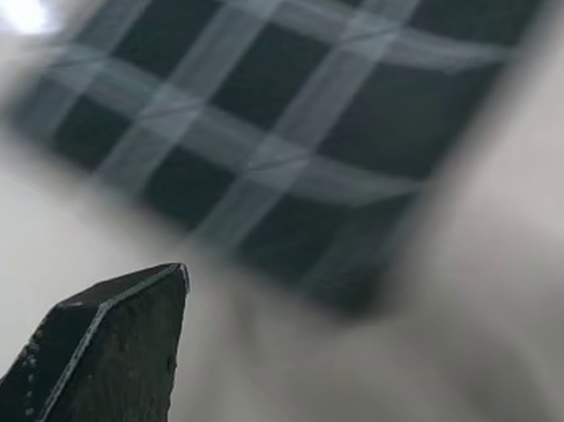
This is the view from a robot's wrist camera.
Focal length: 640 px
### Which of these two is further from the camera: the pouch @ 321,70, point 129,46?
point 129,46

### Which of these two is further from the camera: point 260,124, point 548,294?
point 260,124

### Which of these two is further from the camera: point 103,292, point 449,46?
point 449,46

### How far is point 207,229 from me, looking through this camera, in centimeters?
13.4

### What's the distance to point 371,211 from the camera position, in centimeters?
12.6

